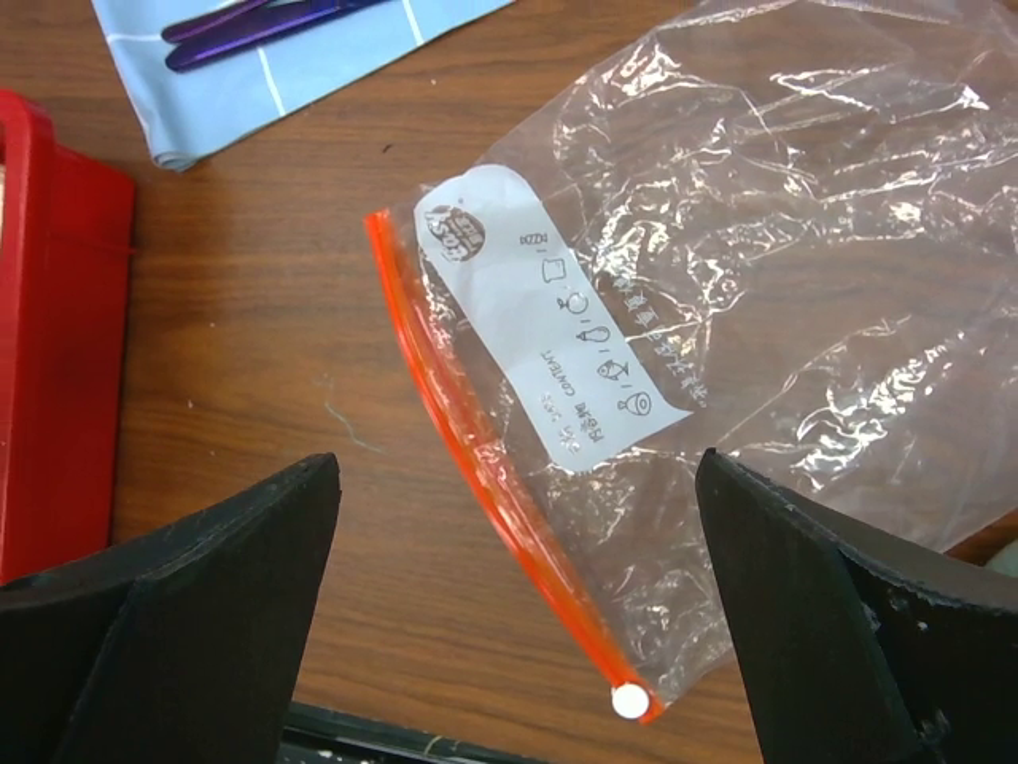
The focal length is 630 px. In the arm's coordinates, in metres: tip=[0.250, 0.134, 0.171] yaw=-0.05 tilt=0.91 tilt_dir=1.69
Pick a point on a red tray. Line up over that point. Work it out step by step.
Red tray: pixel (69, 206)
Where the gripper would land: (578, 440)
Offset right in the picture ≈ -0.244 m
Offset up in the picture ≈ 0.111 m
Picture right, in the arm's axes = (cos(yaw), sin(yaw)) = (cos(-0.05), sin(-0.05)) = (0.999, -0.050)
Picture up, in the arm's axes = (-sin(yaw), cos(yaw)) = (0.050, 0.999)
Move = offset right * picture right + offset up * picture up = -0.244 * (0.999, -0.050) + 0.111 * (0.050, 0.999) = (-0.238, 0.123) m
New position = tip + move = (0.250, 0.134) + (-0.238, 0.123) = (0.012, 0.257) m
Distance to move = sqrt((-0.238)^2 + 0.123^2) = 0.268 m
Lined up to begin with (within 0.02 m)? 0.268 >= 0.02, so no
